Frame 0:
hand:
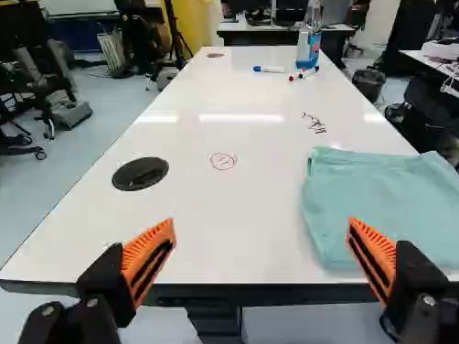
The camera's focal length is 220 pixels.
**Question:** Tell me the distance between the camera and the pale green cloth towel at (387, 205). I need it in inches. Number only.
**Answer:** 10.3

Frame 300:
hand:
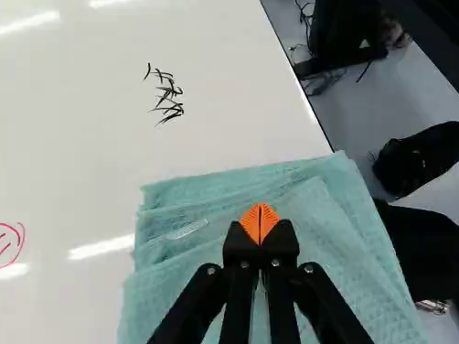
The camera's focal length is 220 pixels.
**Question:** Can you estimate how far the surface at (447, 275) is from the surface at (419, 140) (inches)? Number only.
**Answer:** 19.5

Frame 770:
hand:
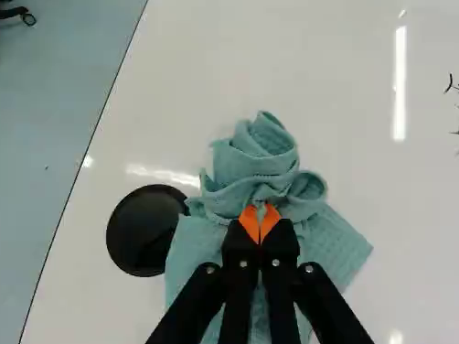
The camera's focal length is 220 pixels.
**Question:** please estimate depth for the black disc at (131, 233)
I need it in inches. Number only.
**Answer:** 9.0

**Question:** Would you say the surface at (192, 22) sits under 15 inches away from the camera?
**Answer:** yes

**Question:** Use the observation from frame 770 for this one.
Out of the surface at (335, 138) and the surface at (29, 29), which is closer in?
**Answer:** surface at (335, 138)

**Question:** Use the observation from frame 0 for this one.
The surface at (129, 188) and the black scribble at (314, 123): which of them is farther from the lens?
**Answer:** black scribble at (314, 123)

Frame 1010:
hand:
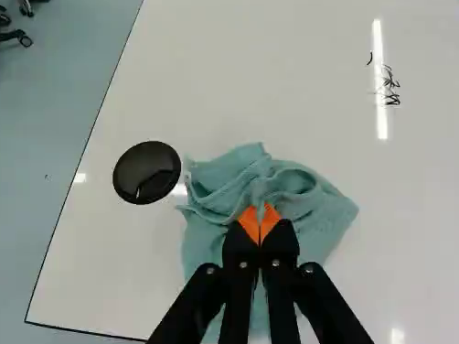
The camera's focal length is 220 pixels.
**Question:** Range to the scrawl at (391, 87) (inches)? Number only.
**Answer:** 11.9

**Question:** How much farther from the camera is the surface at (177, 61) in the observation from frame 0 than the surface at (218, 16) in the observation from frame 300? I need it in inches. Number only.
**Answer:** 93.2

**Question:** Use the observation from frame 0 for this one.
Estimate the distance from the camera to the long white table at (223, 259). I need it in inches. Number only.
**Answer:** 9.8

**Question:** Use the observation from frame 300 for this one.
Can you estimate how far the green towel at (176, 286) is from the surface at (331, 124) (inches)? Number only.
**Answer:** 45.7

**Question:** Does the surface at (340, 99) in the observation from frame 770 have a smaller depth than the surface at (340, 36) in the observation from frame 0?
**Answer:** yes

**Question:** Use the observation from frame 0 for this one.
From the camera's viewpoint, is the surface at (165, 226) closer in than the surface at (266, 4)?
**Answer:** yes

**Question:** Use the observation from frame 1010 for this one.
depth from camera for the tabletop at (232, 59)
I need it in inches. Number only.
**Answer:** 14.1

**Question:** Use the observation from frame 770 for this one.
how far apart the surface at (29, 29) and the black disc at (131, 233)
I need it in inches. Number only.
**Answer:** 77.5

